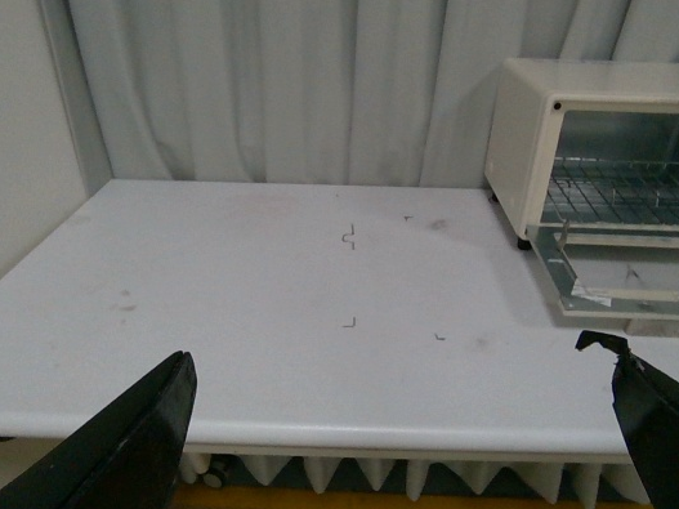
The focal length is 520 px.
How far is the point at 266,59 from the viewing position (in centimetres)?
68.4

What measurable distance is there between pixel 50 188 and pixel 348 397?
49.8 cm

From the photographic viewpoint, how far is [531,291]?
0.558 m

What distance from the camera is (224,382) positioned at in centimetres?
44.6

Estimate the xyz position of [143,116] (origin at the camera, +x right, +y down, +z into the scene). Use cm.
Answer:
(-28.2, -19.9, 74.0)

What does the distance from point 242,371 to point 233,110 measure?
1.352 feet

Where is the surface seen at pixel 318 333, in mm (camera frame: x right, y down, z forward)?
(-20, 76, 500)

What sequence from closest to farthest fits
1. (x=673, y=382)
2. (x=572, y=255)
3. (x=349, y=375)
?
(x=673, y=382), (x=349, y=375), (x=572, y=255)

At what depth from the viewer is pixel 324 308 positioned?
1.746 ft

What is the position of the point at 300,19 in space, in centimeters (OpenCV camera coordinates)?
(-5.0, -30.2, 65.7)

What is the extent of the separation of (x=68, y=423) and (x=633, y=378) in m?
0.428

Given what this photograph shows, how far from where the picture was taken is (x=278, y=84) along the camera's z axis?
2.297ft

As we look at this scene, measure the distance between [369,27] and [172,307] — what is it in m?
0.421

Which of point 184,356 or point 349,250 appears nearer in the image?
point 184,356

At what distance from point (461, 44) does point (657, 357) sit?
17.11 inches

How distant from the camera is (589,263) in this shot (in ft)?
1.877

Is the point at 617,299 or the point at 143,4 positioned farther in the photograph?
the point at 143,4

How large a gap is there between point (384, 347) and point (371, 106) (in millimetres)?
367

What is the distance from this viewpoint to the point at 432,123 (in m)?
0.713

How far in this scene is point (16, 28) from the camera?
0.589 metres

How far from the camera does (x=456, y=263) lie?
23.91 inches

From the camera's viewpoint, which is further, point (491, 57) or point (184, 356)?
point (491, 57)

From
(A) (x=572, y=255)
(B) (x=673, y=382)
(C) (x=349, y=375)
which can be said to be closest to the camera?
(B) (x=673, y=382)
